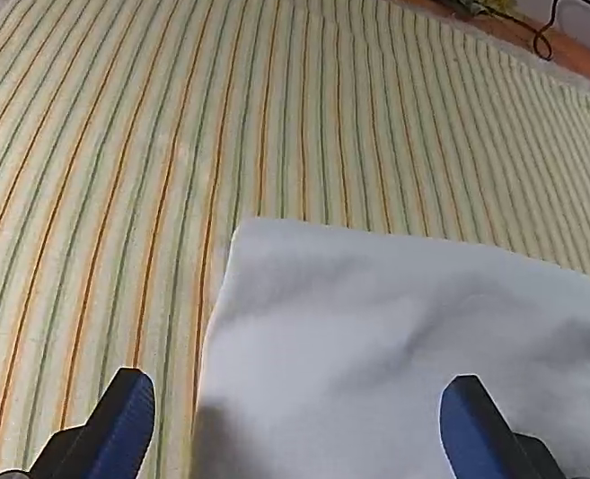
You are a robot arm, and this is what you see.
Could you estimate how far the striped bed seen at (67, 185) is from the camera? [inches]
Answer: ~7.2 in
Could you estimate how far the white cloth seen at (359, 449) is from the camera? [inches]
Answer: ~5.7 in
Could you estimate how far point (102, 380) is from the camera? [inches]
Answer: ~5.8 in
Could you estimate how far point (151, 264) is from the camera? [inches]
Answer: ~6.9 in
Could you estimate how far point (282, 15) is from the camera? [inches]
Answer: ~11.4 in
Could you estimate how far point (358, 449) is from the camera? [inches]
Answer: ~5.7 in
